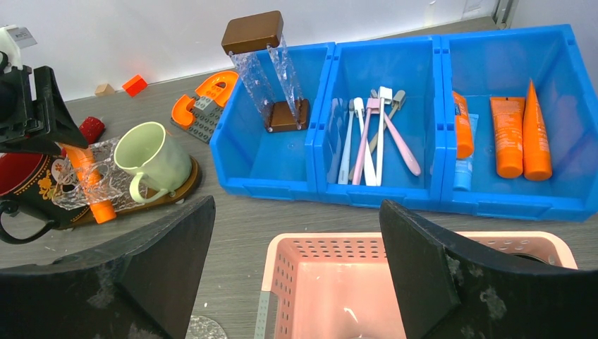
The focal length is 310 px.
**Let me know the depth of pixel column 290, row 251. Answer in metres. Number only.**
0.379

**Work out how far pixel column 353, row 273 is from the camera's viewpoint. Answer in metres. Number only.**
0.391

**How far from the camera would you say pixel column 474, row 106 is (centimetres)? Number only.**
48.4

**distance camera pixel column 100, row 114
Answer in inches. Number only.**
29.0

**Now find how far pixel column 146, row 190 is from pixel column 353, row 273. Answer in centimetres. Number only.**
33.0

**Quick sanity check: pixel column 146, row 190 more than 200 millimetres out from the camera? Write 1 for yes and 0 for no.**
1

